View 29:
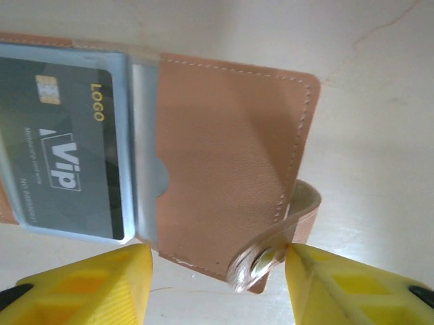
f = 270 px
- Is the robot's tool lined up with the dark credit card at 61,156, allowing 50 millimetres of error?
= nope
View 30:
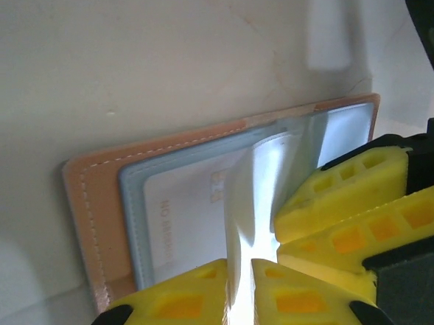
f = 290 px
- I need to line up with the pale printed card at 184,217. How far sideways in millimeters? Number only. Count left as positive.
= 19
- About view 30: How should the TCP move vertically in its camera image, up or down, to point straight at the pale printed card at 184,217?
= up
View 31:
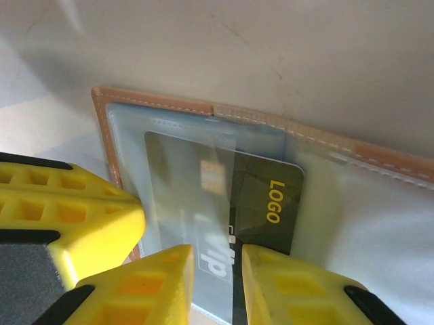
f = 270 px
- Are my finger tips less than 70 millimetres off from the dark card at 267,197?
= yep
